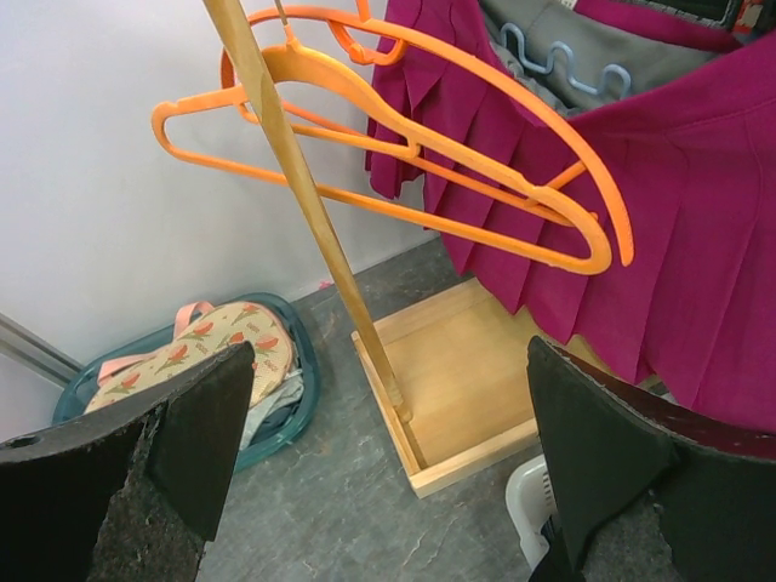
### Say whether the arm needs to shift left or right to align with the white basket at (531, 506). Reply in plain English.
My answer: right.

### How far does the hand have to reach forward to get level with the white basket? I need it in inches. Reply in plain English.
2.1 inches from the fingertips.

